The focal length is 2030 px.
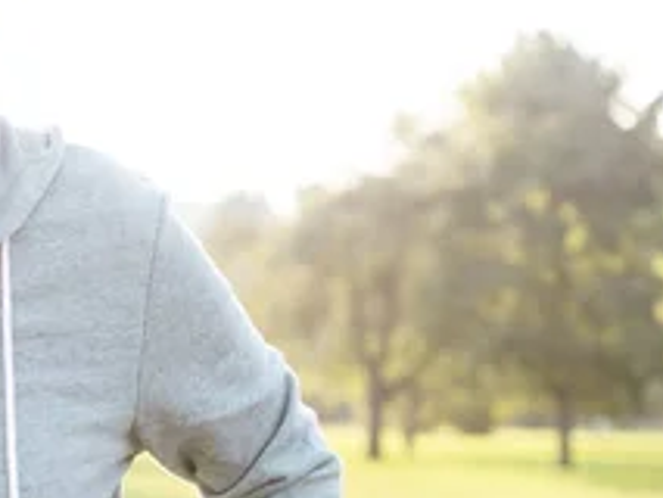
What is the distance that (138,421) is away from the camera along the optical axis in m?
2.91

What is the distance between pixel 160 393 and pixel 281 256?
54.2 meters

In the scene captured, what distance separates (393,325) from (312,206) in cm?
437

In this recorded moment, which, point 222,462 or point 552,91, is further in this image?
point 552,91

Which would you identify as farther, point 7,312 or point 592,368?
point 592,368

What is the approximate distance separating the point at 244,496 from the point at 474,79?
57.9 metres

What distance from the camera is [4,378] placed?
275cm

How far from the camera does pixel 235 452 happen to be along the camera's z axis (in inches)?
119

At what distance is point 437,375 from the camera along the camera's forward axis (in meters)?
61.0

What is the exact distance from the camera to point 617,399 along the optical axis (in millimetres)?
58871

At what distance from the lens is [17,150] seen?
2883 mm

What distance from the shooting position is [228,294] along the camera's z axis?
298cm

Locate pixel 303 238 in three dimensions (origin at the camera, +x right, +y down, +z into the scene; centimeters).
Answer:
(-79, -30, 5676)

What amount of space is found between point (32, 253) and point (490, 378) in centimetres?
5664

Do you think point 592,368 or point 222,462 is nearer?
point 222,462

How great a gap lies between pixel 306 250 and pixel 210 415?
53.9 meters

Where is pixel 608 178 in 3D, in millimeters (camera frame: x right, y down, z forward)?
(7867, -1976, 59321)

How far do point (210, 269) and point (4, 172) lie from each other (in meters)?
0.33

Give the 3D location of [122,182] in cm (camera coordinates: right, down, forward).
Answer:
(-30, -10, 293)

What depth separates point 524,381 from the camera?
192 feet

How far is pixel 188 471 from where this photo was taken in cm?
313
